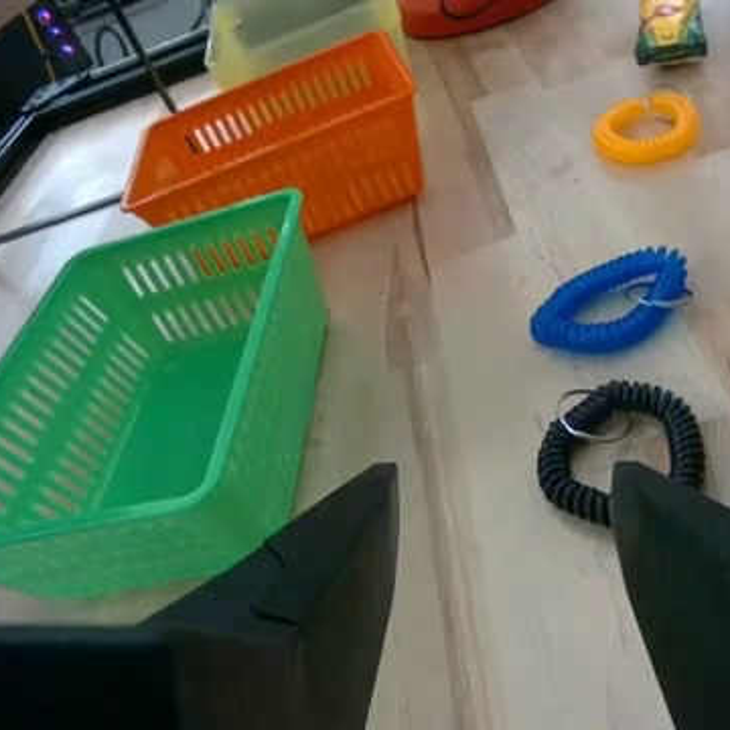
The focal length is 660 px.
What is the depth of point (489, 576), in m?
0.189
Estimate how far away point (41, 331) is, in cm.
25.5
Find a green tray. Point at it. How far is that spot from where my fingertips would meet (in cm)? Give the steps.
Where the fingertips would meet: pixel (510, 486), depth ≈ 11.0 cm
Green tray: pixel (108, 483), depth ≈ 25.8 cm
Forward = object depth − fingertip depth = 25.8 − 11.0 = 14.8 cm
Right of the fingertips ≈ -14.5 cm
Down from the fingertips ≈ 2.5 cm
Distance = √(forward² + right² + down²) = √(14.8² + (-14.5)² + 2.5²) = 20.9 cm
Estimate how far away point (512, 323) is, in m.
0.260
